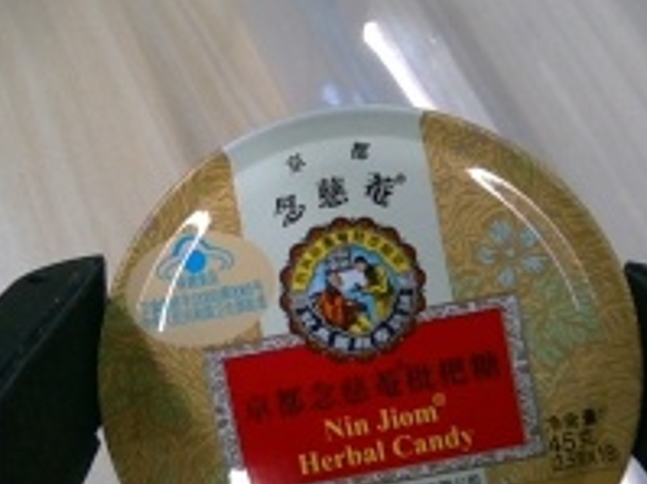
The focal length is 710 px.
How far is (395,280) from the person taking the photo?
0.079 meters

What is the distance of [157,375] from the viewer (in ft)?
0.256

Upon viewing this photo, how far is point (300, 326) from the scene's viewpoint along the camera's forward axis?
0.078m

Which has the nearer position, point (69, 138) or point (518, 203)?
point (518, 203)

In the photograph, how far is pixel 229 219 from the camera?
0.258 feet

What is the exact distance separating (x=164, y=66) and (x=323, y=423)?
23.9 cm

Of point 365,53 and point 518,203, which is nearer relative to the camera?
point 518,203

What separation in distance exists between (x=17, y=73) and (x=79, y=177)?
55mm

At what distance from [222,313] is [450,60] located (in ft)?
0.789

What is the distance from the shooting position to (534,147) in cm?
28.4

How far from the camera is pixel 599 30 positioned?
30.2cm

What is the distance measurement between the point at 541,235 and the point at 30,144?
24.5cm

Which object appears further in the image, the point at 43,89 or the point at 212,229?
the point at 43,89

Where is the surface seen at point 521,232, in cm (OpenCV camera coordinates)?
(2.2, -0.1, 7.9)

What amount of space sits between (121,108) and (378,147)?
225mm

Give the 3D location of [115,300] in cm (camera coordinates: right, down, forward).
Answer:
(-2.4, 0.7, 8.1)

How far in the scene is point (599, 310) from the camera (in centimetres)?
8.0

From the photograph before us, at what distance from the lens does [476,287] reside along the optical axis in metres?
0.079

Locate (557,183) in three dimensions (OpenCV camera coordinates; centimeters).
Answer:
(2.6, -0.7, 8.0)

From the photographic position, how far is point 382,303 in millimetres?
78
